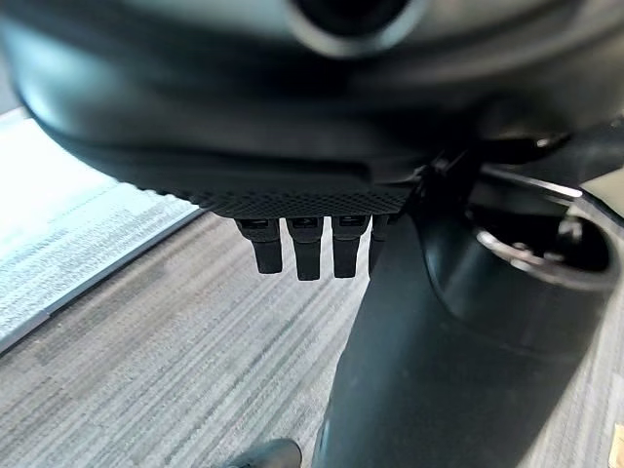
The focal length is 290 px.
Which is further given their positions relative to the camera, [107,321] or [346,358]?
[107,321]

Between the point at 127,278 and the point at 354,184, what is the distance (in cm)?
61.7

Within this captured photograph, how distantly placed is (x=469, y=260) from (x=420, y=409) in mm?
37

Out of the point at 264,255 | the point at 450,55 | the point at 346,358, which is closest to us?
the point at 450,55

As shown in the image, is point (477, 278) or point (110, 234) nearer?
point (477, 278)

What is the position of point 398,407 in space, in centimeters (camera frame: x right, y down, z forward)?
(1.7, 3.9, 7.1)

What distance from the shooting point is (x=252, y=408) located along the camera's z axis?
51.2 cm

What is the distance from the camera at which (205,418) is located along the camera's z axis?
1.609 feet

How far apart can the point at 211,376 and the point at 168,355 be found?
8.3cm

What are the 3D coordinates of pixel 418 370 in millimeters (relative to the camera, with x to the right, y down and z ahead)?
(21, 28, 67)

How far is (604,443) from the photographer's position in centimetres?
67.1

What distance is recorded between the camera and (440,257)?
6.2 centimetres

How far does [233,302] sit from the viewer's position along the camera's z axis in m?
0.580

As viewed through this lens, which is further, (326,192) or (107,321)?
(107,321)

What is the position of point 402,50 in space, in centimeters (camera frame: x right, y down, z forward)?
(1.1, -2.9, 4.4)

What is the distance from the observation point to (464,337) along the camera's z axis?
6.1cm

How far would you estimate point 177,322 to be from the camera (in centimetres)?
54.2

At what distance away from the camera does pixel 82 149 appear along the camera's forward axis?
0.055m

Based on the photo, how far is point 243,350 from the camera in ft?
1.798

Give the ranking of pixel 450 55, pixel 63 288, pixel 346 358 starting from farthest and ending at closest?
pixel 63 288
pixel 346 358
pixel 450 55

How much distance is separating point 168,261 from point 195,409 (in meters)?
0.274

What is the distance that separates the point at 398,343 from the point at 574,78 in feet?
0.199
